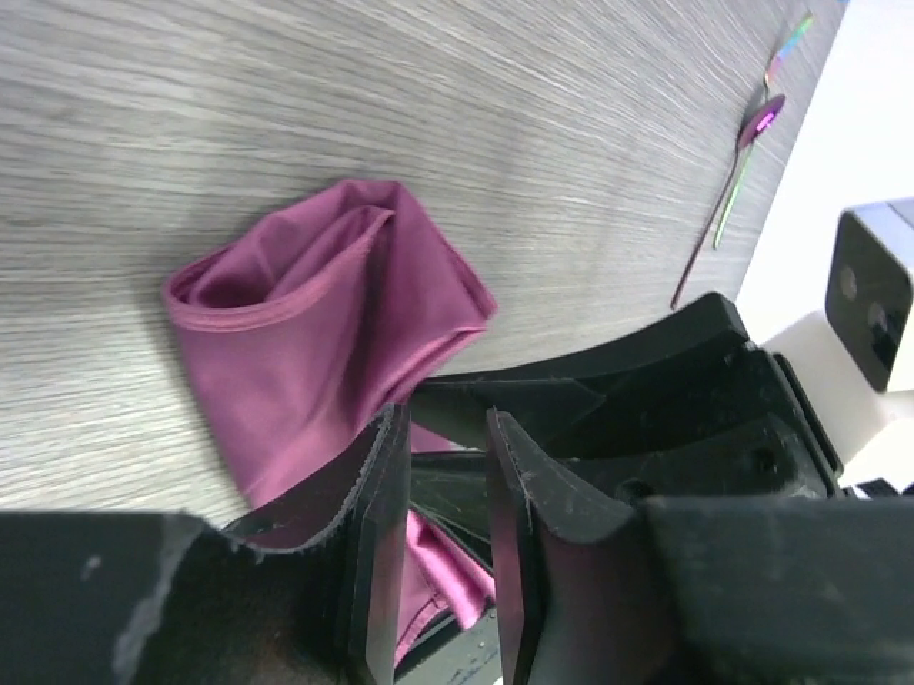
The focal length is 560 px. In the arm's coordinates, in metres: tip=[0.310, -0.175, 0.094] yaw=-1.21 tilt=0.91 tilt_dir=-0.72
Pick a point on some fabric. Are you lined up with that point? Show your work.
Fabric: pixel (312, 321)
Going straight down, the gripper lands at: (307, 343)
Offset right in the image ≈ 0.002 m
Offset up in the image ≈ 0.007 m
Image right, in the arm's axes = (cos(yaw), sin(yaw)) = (cos(-1.21), sin(-1.21)) = (0.353, -0.936)
Image up, in the arm's axes = (-sin(yaw), cos(yaw)) = (0.936, 0.353)
Move = offset right × image right + offset up × image up = 0.002 × (0.353, -0.936) + 0.007 × (0.936, 0.353) = (0.007, 0.001) m
New position = tip + move = (0.310, -0.175) + (0.007, 0.001) = (0.317, -0.174) m
Length of the move = √(0.007² + 0.001²) = 0.007 m
Lined up (within 0.02 m)? 0.007 < 0.02, so yes
